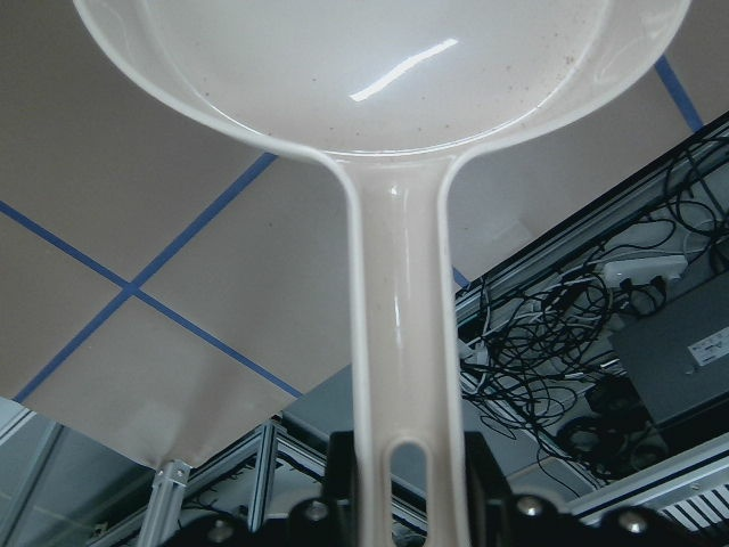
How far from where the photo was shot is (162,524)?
702 millimetres

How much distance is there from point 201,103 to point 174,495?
682 mm

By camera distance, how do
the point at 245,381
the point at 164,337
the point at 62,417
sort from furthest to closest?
the point at 62,417 > the point at 245,381 > the point at 164,337

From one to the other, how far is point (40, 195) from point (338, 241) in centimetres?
27.4

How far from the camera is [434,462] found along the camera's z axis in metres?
0.15

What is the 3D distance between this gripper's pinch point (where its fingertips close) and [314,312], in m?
0.42

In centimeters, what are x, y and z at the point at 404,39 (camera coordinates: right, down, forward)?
(1.6, -9.4, 21.0)

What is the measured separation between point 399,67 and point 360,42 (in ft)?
0.06

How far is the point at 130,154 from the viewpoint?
0.45m

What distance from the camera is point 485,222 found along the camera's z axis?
0.51 m

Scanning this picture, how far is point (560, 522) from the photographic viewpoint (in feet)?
0.35

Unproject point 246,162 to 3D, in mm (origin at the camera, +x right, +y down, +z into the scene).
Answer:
(-104, -98, 461)

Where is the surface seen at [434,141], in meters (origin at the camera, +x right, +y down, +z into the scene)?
(0.026, -0.051, 0.201)

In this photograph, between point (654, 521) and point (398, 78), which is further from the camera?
point (398, 78)

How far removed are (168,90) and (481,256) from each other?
414 millimetres

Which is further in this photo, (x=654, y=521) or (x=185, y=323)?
(x=185, y=323)

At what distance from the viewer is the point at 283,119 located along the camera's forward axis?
20.2 centimetres

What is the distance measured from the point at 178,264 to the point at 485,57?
408 millimetres

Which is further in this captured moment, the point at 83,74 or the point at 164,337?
the point at 164,337

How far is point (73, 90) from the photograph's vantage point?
41.9cm

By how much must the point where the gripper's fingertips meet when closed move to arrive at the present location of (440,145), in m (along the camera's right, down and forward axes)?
(0.016, -0.107, 0.040)

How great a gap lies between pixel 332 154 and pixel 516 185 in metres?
0.36

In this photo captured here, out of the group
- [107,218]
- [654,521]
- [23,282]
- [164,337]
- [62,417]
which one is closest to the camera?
[654,521]

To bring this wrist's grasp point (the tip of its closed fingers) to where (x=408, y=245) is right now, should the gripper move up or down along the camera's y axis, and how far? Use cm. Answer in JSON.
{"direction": "up", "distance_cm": 6.7}

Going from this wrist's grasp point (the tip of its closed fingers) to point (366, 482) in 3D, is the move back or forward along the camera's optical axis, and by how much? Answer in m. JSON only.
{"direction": "back", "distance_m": 0.022}

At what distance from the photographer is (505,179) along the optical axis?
0.48m

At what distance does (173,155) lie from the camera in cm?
45.5
